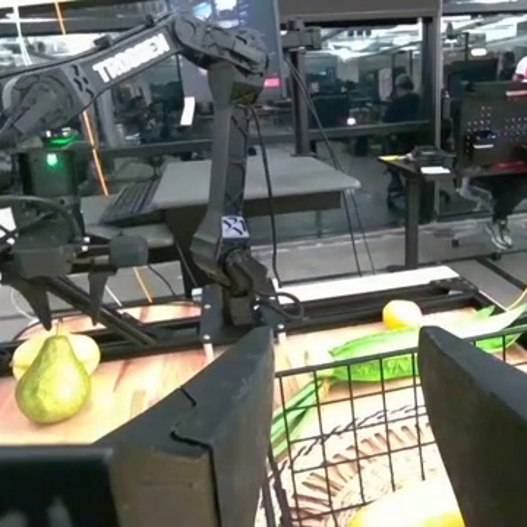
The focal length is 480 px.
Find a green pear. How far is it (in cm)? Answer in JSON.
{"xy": [54, 385], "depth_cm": 51.8}
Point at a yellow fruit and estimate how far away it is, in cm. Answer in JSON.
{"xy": [403, 315], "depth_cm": 65.5}
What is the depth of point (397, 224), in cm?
379.0
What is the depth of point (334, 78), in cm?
345.6
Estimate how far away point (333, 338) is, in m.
0.669
